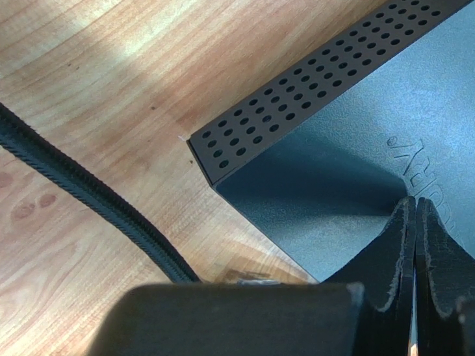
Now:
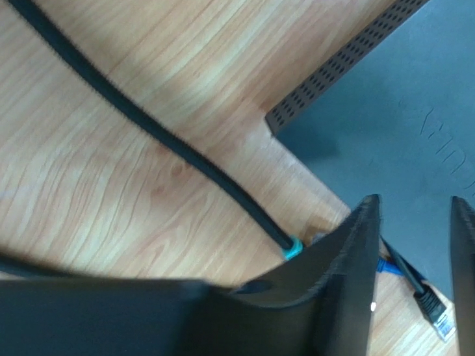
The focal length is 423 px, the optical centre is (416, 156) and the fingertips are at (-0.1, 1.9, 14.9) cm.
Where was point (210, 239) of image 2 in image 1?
[79, 298]
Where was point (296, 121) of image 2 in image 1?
[249, 163]
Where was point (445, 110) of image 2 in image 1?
[435, 149]
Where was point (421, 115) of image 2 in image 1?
[409, 154]
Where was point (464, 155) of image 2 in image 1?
[442, 197]
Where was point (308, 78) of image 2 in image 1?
[261, 90]
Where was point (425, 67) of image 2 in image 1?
[427, 98]
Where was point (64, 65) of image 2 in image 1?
out of view
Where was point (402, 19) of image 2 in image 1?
[414, 32]
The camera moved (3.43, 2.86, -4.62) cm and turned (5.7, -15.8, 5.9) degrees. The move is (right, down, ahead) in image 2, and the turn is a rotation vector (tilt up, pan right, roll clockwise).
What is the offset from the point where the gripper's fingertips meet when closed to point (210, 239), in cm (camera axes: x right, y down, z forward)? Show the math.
In image 1: (79, 298)
Lens distortion: small
Without the rotation = (79, 298) rotated by (-5.7, 15.8, -5.9) degrees = (245, 346)
Disparity in y = 346 - 239 = 107 px
Pixels from centre = 346 - 156 = 190 px
Depth = (focal length * move down - pixels from centre * move ahead) / disparity = (423 * 2.86 - 190 * (-4.62)) / 107 = (1209.78 - (-877.8)) / 107 = 2087.58 / 107 = 19.5 cm
Right of the camera = (x - centre x) * depth / focal length = (210 - 416) * 19.5 / 423 = -9.5 cm
Down from the camera = (y - centre y) * depth / focal length = (239 - 156) * 19.5 / 423 = 3.8 cm
Offset = (right, down, depth) - fingertips = (-9.5, 3.8, 19.5) - (-0.1, 1.9, 14.9) = (-9.4, 1.9, 4.6) cm
Would closing now pinch that exact spot? no
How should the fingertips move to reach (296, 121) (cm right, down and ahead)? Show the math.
In image 1: (249, 163)
Lens distortion: small
Without the rotation = (249, 163) rotated by (-5.7, 15.8, -5.9) degrees = (376, 214)
Disparity in y = 214 - 121 = 93 px
Pixels from centre = 214 - 156 = 58 px
Depth = (focal length * move down - pixels from centre * move ahead) / disparity = (423 * 2.86 - 58 * (-4.62)) / 93 = (1209.78 - (-267.96)) / 93 = 1477.74 / 93 = 15.9 cm
Right of the camera = (x - centre x) * depth / focal length = (296 - 416) * 15.9 / 423 = -4.5 cm
Down from the camera = (y - centre y) * depth / focal length = (121 - 156) * 15.9 / 423 = -1.3 cm
Offset = (right, down, depth) - fingertips = (-4.5, -1.3, 15.9) - (-0.1, 1.9, 14.9) = (-4.4, -3.2, 1.0) cm
Would closing now pinch that exact spot? no
